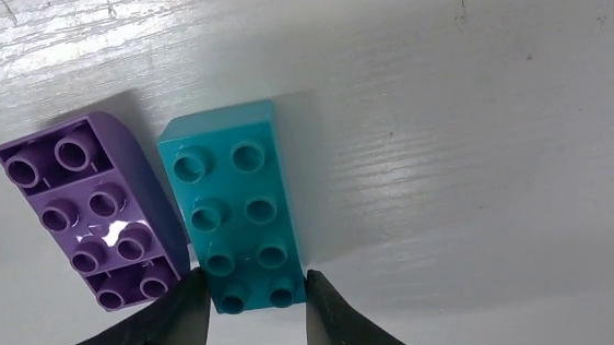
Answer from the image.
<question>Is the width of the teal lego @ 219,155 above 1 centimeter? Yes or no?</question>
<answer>Yes</answer>
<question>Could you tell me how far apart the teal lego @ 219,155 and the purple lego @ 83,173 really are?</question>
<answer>4 centimeters</answer>
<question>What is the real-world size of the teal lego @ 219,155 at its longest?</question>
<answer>6 centimeters</answer>
